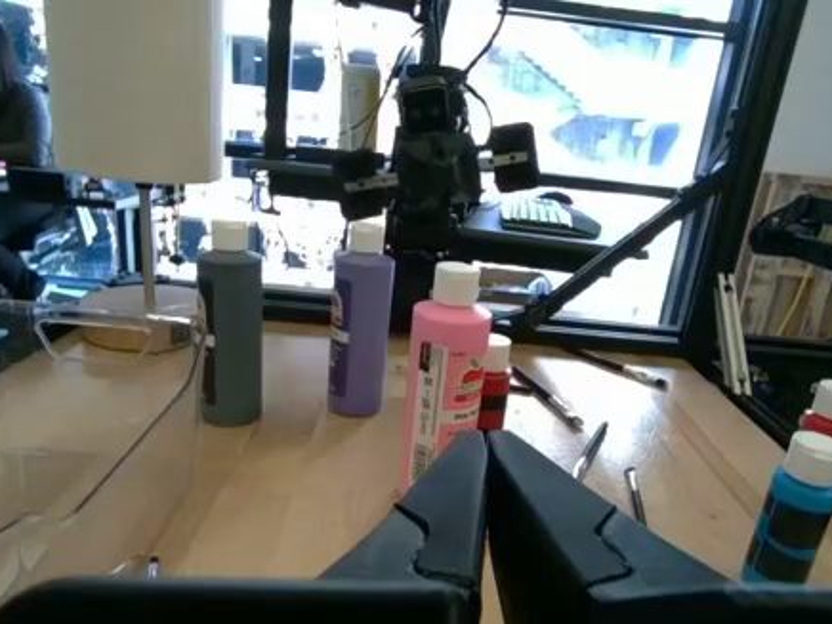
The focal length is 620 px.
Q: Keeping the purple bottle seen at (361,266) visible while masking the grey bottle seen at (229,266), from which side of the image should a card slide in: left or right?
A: left
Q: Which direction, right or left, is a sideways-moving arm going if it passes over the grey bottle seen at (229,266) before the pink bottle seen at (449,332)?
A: right
